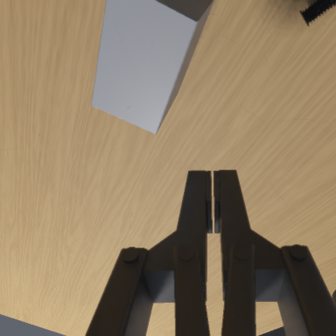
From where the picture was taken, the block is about 10.4 cm away.
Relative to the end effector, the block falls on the left.
